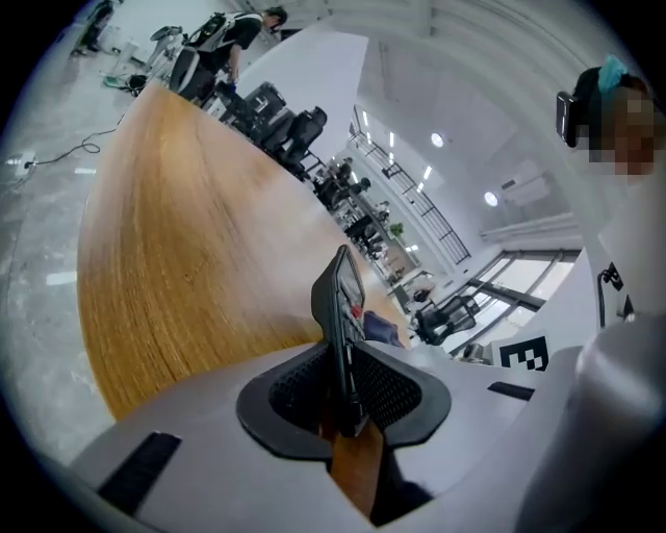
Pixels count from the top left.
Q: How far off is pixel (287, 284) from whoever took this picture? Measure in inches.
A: approximately 7.0 inches
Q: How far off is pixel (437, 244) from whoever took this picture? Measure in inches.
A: approximately 216.6 inches
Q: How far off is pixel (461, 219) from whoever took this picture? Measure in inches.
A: approximately 203.8 inches
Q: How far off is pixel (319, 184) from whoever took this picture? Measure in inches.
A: approximately 94.2 inches
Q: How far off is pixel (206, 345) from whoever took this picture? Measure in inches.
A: approximately 2.8 inches
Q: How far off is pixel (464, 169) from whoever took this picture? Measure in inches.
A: approximately 156.5 inches
